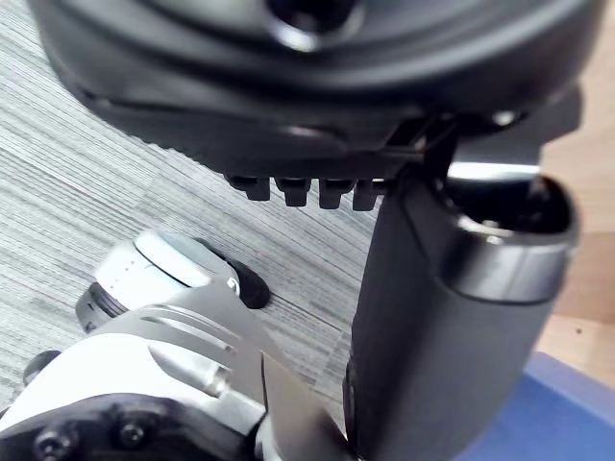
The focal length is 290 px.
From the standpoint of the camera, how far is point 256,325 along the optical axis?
5.89 inches

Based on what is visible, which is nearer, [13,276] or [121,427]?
[121,427]

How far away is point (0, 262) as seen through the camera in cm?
46.5

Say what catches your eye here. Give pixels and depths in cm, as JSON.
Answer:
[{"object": "carpet floor", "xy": [115, 182], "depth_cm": 51.3}]

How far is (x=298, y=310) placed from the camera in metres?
0.616

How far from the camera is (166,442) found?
2.42 inches

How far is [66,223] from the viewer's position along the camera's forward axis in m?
0.494

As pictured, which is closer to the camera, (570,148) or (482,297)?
(482,297)

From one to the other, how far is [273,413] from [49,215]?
616 mm

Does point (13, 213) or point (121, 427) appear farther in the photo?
point (13, 213)

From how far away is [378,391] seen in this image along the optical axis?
64mm

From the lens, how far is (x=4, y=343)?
1.532 feet

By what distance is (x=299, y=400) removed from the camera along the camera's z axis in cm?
9.0

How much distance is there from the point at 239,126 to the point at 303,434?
0.254 feet

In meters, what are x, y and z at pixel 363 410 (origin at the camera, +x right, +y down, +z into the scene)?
(0.011, 0.042, 0.072)

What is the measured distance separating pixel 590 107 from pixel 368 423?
0.397m

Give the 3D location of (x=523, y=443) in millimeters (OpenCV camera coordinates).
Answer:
(71, 70, 100)

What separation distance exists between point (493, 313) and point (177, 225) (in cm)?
58.7
